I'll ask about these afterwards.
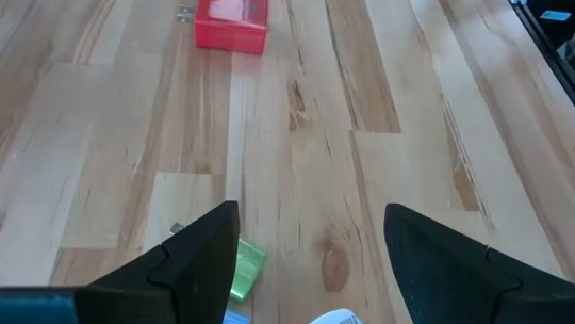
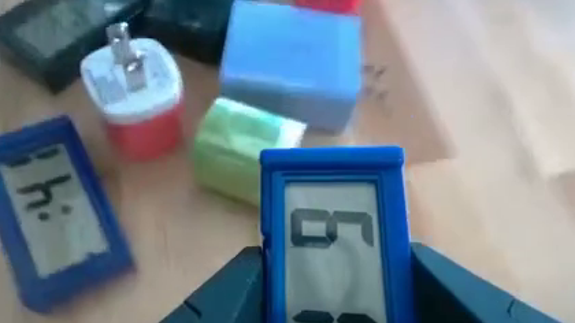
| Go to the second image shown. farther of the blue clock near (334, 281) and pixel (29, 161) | pixel (29, 161) |
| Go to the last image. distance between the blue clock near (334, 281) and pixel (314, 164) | 2.8 centimeters |
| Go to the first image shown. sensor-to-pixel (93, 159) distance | 21.2 centimeters |
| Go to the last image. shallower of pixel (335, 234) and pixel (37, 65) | pixel (335, 234) |
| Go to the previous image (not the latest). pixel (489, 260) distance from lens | 6.9 centimeters |
